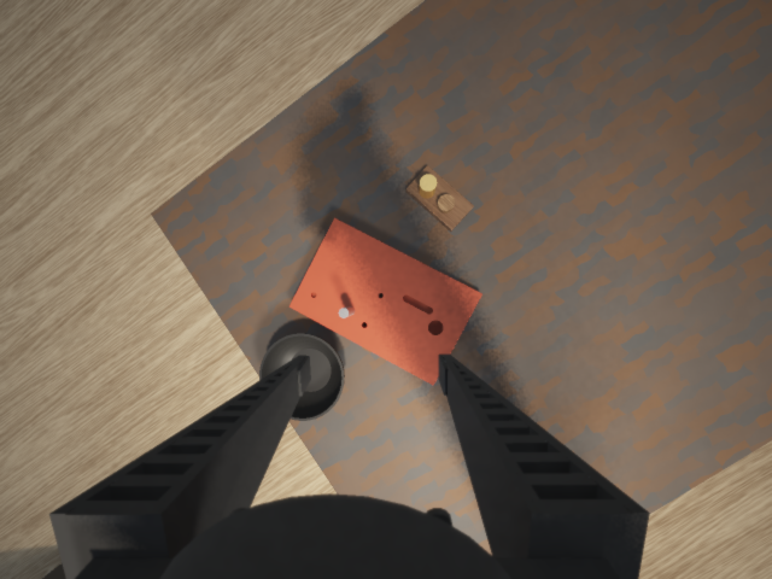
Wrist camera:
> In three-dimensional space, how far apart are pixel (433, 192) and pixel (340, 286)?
approximately 16.3 centimeters
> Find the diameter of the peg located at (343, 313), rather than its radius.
approximately 1.2 centimeters
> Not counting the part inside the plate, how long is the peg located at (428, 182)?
approximately 2.8 centimeters
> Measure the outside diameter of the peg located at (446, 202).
approximately 2.0 centimeters
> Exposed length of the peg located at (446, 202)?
approximately 1.2 centimeters
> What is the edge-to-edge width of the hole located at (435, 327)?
approximately 1.9 centimeters
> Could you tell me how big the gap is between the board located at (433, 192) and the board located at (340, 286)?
approximately 5.3 centimeters
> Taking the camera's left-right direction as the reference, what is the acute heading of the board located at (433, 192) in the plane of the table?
approximately 43 deg
